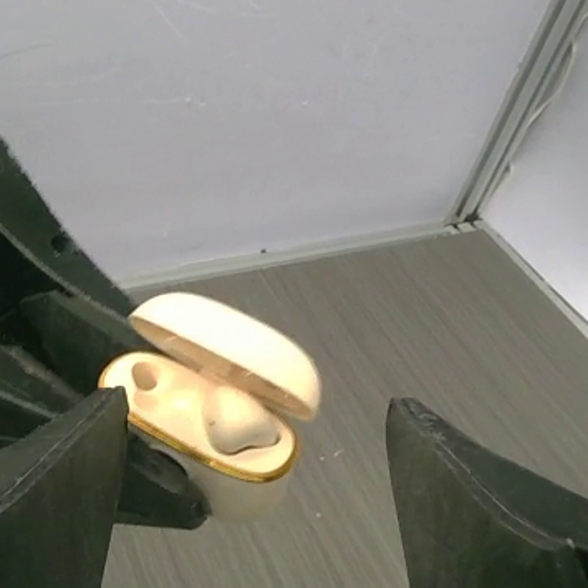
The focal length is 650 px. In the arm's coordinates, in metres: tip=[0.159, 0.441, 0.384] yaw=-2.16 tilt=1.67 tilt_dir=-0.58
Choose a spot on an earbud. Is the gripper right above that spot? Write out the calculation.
Earbud: pixel (239, 424)
Where the gripper would land: (252, 417)
Error right in the image ≈ -0.004 m
Error up in the image ≈ -0.001 m
Image right, in the arm's axes = (cos(yaw), sin(yaw)) = (cos(-2.16), sin(-2.16)) = (-0.556, -0.831)
Image up, in the arm's axes = (-sin(yaw), cos(yaw)) = (0.831, -0.556)
Move = error right × image right + error up × image up = -0.004 × (-0.556, -0.831) + (-0.001) × (0.831, -0.556) = (0.001, 0.004) m
Goal = tip + move = (0.159, 0.441) + (0.001, 0.004) = (0.160, 0.445) m
Length of the move = √(0.001² + 0.004²) = 0.004 m
Lined up (within 0.02 m)? 0.004 < 0.02, so yes
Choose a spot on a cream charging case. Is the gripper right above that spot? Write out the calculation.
Cream charging case: pixel (217, 400)
Where the gripper would land: (252, 417)
Error right in the image ≈ -0.009 m
Error up in the image ≈ 0.005 m
Image right, in the arm's axes = (cos(yaw), sin(yaw)) = (cos(-2.16), sin(-2.16)) = (-0.556, -0.831)
Image up, in the arm's axes = (-sin(yaw), cos(yaw)) = (0.831, -0.556)
Move = error right × image right + error up × image up = -0.009 × (-0.556, -0.831) + 0.005 × (0.831, -0.556) = (0.009, 0.005) m
Goal = tip + move = (0.159, 0.441) + (0.009, 0.005) = (0.168, 0.446) m
Length of the move = √(0.009² + 0.005²) = 0.010 m
Lined up (within 0.02 m)? 0.010 < 0.02, so yes
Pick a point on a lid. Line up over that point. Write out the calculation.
Lid: pixel (202, 333)
Where the gripper would land: (252, 417)
Error right in the image ≈ -0.014 m
Error up in the image ≈ 0.014 m
Image right, in the arm's axes = (cos(yaw), sin(yaw)) = (cos(-2.16), sin(-2.16)) = (-0.556, -0.831)
Image up, in the arm's axes = (-sin(yaw), cos(yaw)) = (0.831, -0.556)
Move = error right × image right + error up × image up = -0.014 × (-0.556, -0.831) + 0.014 × (0.831, -0.556) = (0.019, 0.004) m
Goal = tip + move = (0.159, 0.441) + (0.019, 0.004) = (0.178, 0.445) m
Length of the move = √(0.019² + 0.004²) = 0.019 m
Lined up before the move (within 0.02 m)? 0.019 < 0.02, so yes
